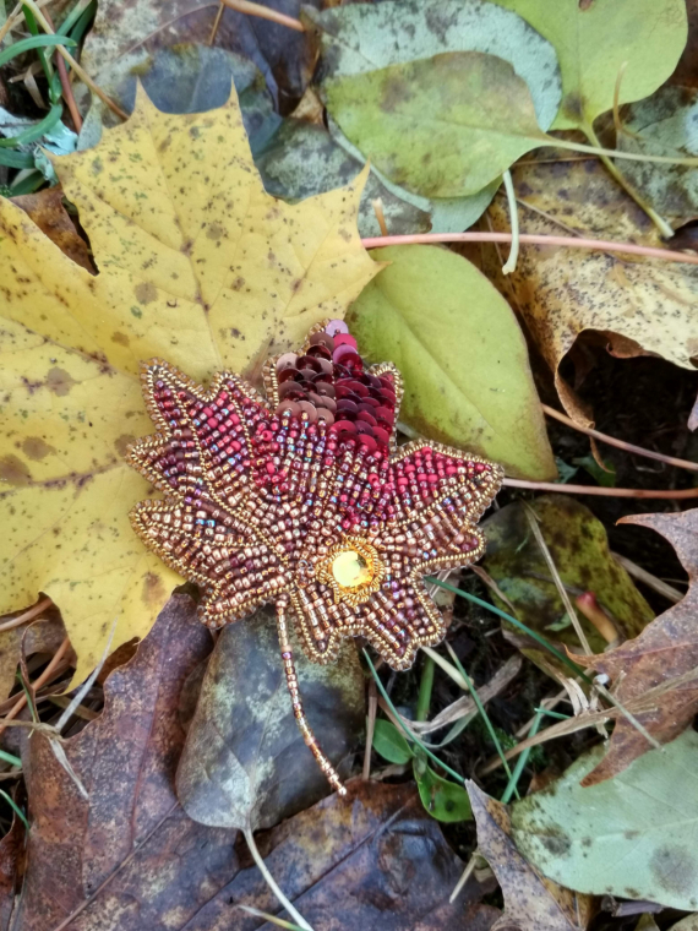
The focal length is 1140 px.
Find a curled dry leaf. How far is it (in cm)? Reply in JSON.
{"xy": [198, 860], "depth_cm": 18.9}
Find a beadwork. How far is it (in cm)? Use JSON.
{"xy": [309, 501], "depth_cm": 18.9}
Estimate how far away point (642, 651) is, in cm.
18.6
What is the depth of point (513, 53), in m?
0.198
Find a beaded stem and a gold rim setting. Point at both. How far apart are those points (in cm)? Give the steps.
Beaded stem: at (296, 697), depth ≈ 18.9 cm
Gold rim setting: at (352, 571), depth ≈ 19.0 cm
Difference across the image ≈ 2.3 cm
Depth difference = 19.0 - 18.9 = 0.1 cm
Total distance = √(difference across the image² + depth difference²) = √(2.3² + 0.1²) = 2.3 cm
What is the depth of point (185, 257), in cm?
18.8
